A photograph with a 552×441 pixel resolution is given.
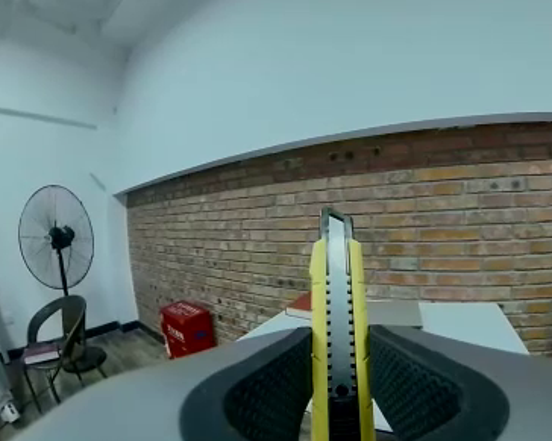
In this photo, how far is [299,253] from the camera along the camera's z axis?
3.471ft

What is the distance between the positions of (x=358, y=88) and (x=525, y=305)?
103.0 centimetres

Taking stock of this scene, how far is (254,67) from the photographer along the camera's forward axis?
103.9 cm

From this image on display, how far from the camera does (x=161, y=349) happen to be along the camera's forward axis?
1880mm

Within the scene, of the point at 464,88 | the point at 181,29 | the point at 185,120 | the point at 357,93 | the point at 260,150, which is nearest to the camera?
the point at 464,88

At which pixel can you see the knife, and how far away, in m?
[338, 361], 0.093 m

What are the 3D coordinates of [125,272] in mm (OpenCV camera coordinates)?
(-1585, 524, 2271)

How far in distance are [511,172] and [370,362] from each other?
910 mm

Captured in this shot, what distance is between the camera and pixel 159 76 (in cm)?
166.5

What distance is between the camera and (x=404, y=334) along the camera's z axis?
3.04 inches

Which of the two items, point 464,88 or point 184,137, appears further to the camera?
point 184,137

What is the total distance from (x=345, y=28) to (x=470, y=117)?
2.073 feet

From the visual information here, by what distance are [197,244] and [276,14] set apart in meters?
1.422

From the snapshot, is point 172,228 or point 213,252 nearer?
point 213,252

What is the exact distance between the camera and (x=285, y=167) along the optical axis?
3.596 ft

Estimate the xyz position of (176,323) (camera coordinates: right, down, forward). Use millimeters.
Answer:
(-638, 632, 1373)

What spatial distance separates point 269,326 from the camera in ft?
2.465

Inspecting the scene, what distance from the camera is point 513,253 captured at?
522 mm
